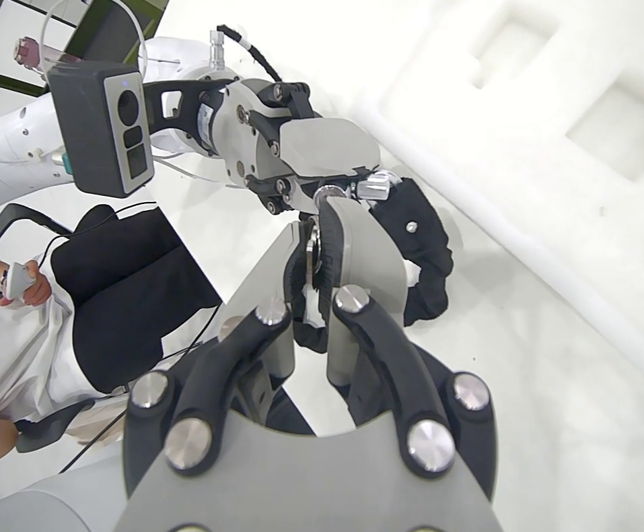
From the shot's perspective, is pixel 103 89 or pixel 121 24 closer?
pixel 103 89

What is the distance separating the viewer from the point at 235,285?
40.3 cm

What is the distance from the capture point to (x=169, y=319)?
0.714 metres

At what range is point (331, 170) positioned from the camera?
0.533 feet

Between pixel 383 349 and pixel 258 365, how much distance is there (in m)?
0.030

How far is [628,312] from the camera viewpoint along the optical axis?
0.586 ft

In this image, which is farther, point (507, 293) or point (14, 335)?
point (14, 335)

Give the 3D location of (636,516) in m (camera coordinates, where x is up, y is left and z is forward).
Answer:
(-0.180, -0.222, 0.220)

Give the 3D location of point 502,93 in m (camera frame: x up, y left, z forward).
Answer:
(0.116, -0.123, 0.201)

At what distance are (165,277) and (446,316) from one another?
596mm

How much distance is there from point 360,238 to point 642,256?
18.8 centimetres

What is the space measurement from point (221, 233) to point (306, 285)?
314 mm

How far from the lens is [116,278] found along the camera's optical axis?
2.382 feet

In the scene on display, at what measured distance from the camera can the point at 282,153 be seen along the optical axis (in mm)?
163

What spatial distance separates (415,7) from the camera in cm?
24.6

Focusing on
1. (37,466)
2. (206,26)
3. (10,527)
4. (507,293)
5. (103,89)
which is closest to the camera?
(103,89)

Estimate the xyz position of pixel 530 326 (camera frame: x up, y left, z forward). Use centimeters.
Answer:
(-4.7, -15.6, 24.4)

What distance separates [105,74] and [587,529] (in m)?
0.429

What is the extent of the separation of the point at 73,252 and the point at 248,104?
743 mm

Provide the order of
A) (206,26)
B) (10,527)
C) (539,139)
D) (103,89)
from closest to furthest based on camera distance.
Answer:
(103,89), (539,139), (10,527), (206,26)

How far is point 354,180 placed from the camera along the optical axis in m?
0.173

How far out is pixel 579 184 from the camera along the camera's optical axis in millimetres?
186

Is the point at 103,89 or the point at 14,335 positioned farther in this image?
the point at 14,335
